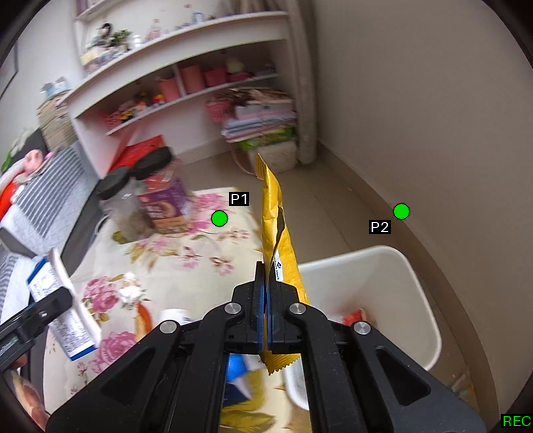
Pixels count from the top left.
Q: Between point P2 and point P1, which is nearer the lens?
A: That would be point P1.
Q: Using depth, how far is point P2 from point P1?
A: Estimated: 21 inches.
